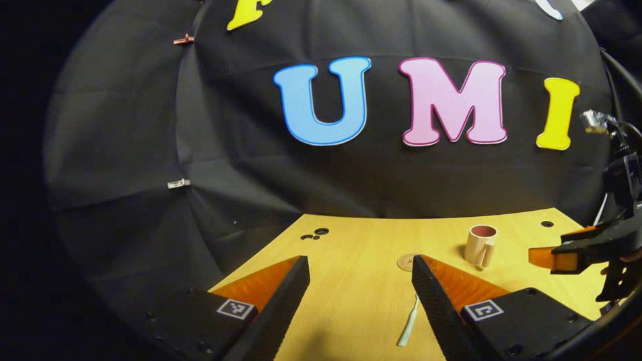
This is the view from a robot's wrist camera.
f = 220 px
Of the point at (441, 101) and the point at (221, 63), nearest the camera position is the point at (441, 101).
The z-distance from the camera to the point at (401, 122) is 602 mm.
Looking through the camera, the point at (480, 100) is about 488 mm away.
